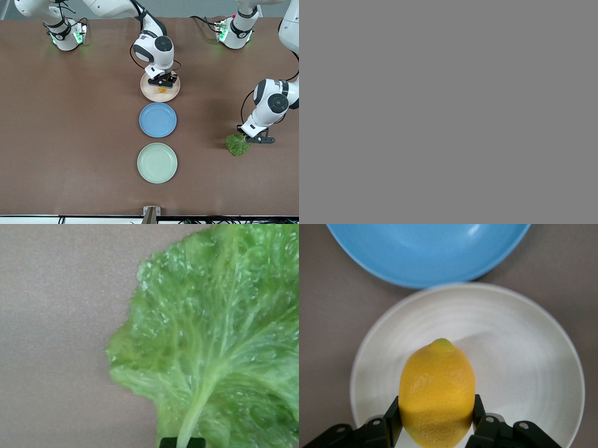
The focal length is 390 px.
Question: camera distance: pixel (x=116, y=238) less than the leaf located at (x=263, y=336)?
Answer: No.

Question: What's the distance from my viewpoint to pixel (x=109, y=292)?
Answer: I'd say 188 mm.

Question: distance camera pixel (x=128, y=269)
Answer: That's 184 mm.

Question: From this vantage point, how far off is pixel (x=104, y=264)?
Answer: The camera is 187 mm from pixel (x=104, y=264).

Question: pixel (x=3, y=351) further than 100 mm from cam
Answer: Yes.

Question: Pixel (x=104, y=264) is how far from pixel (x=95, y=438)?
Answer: They're about 85 mm apart.

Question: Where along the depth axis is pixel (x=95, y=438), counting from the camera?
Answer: 198 mm.

